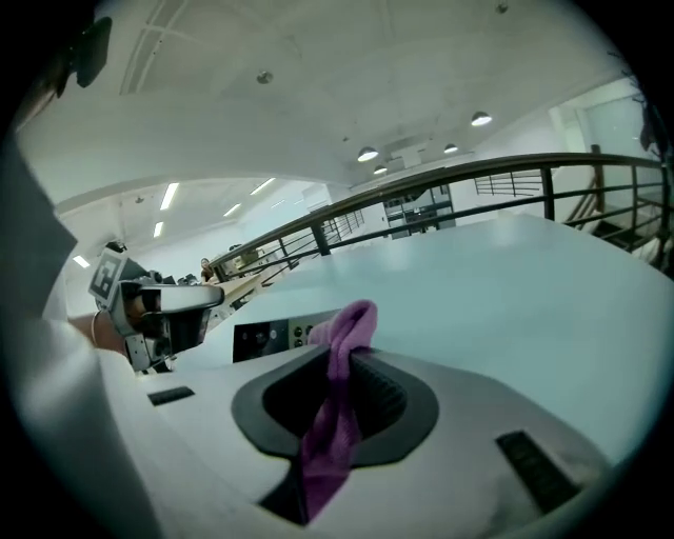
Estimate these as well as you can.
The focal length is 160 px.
If you measured straight from the spot at pixel <419, 315> to the spot at pixel <260, 157> with a ruler, what would you get?
a: 10.2 ft
b: 15.3 ft
c: 22.8 ft
a

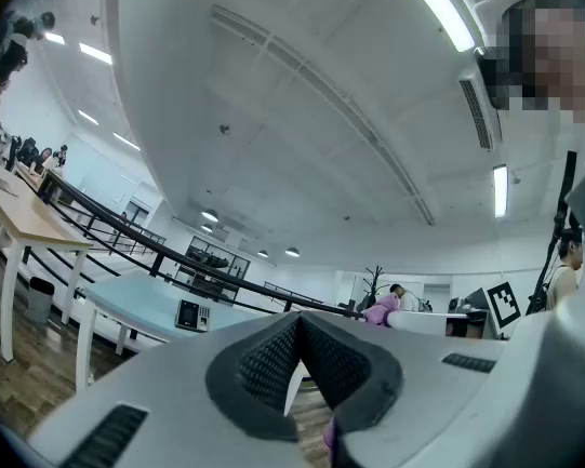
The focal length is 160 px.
If you measured straight from the spot at pixel <329, 119> to the spot at pixel <247, 186> with a ruler, what would you get?
a: 2.3 ft
b: 9.4 ft
c: 4.6 ft
d: 1.1 ft
b

